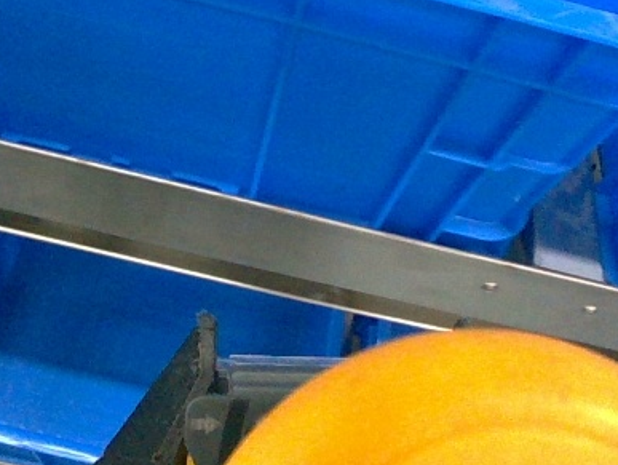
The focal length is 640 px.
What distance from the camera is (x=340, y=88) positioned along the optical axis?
23.8 cm

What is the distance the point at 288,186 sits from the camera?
30.0 cm

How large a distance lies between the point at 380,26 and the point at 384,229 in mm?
127

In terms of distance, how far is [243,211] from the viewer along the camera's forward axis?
307mm

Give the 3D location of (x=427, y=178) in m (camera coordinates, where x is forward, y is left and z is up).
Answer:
(0.280, -0.050, 0.024)

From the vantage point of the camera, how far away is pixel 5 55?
24.8cm

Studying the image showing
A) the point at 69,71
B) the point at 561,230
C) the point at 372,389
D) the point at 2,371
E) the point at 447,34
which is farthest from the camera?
the point at 2,371

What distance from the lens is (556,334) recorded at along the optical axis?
1.190 feet

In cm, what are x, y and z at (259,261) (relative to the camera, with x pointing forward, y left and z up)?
(34.6, 2.7, -1.5)

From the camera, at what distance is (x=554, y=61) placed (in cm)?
21.4

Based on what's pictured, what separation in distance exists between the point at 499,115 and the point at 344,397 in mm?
199

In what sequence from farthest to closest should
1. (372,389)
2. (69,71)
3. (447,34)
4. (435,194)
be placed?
(435,194) → (69,71) → (447,34) → (372,389)

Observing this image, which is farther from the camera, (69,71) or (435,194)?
(435,194)

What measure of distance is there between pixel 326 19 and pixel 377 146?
70mm

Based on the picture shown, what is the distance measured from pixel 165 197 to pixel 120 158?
1.13 inches

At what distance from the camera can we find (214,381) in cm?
8.6

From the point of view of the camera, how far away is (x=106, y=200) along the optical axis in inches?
12.36

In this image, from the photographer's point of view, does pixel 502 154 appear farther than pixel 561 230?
No

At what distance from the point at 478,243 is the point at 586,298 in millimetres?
65

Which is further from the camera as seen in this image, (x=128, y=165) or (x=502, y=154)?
(x=128, y=165)

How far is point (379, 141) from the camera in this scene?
0.262 meters

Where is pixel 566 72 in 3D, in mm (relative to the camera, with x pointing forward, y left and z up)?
(216, -85, 53)

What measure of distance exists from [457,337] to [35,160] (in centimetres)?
27.3
